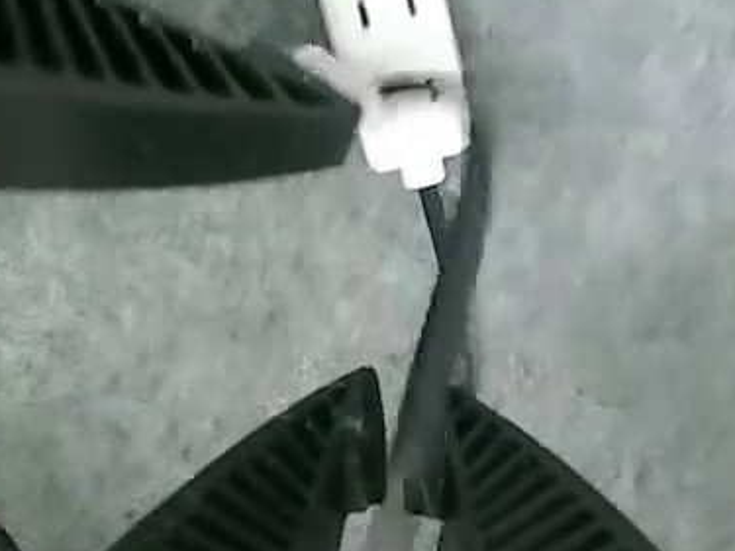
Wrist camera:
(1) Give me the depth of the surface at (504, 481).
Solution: about 0.108 m
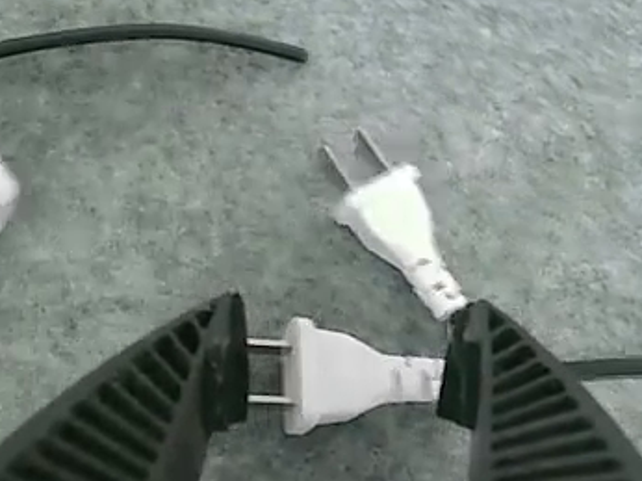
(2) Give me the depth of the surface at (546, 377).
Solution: about 0.111 m
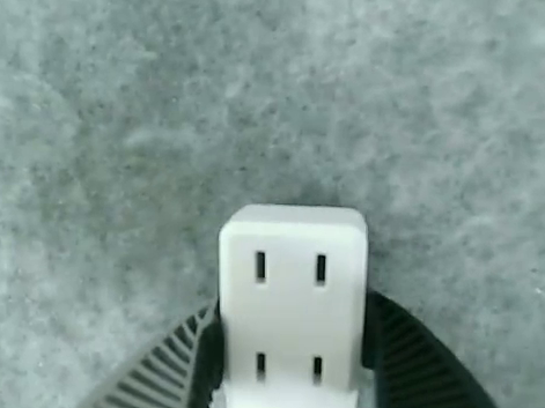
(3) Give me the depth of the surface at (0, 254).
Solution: about 0.145 m
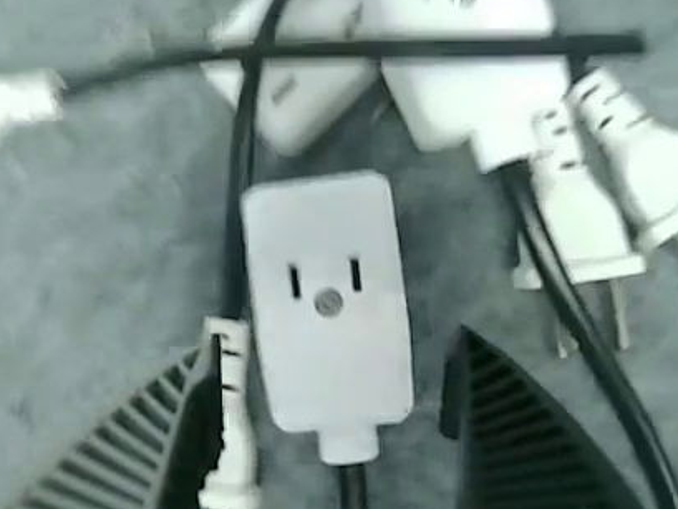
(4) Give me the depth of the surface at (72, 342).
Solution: about 0.177 m
